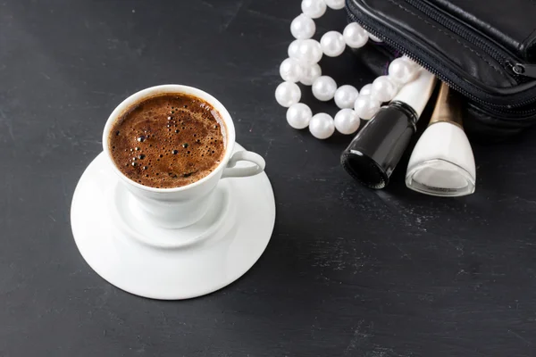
the nail polish bottle at pixel (388, 134) width: 26 mm
the white saucer at pixel (165, 247) width (real): 107 mm
the white saucer at pixel (165, 247) z distance from camera: 540 mm
grip width for the coffee foam at pixel (168, 140): 61 mm
true width of the white bottle cap at pixel (417, 92): 15 mm
the nail polish bottle at pixel (388, 134) length estimate: 74 mm
